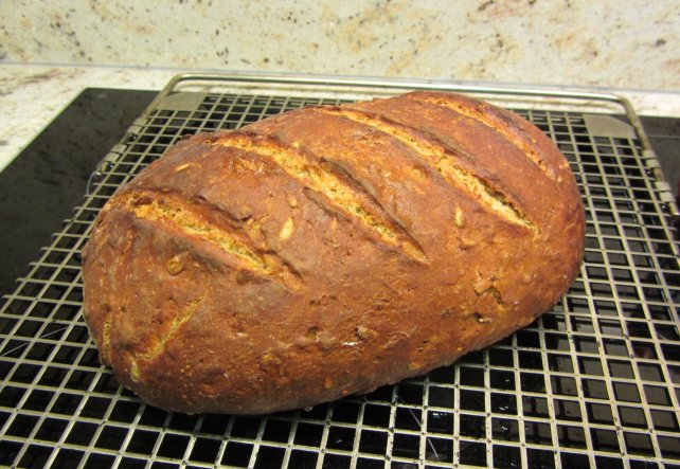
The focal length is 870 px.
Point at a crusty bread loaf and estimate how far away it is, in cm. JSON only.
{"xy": [328, 253], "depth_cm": 46.6}
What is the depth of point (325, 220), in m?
0.47
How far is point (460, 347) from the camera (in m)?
0.50
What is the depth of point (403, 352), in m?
0.48
